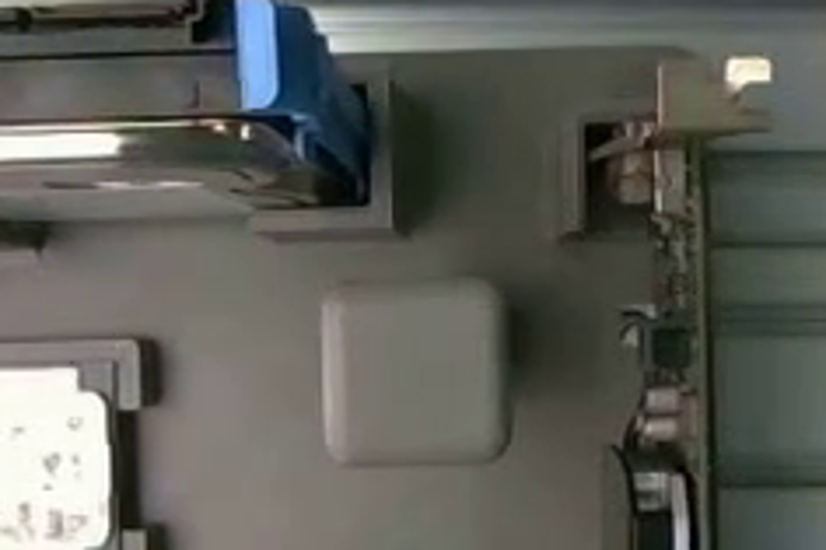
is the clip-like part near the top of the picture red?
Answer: no, it's blue
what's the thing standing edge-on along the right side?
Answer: a circuit board with small components on it
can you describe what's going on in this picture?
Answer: it's a close view of a grey surface with slots and raised holders for computer-like parts. a metallic part with a blue piece on its end sits in a holder at the upper left, and a circuit board stands edge-on at the right. there's a rounded grey block in the middle and a part with a white top at the lower left.
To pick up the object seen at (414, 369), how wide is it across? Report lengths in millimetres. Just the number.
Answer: 29
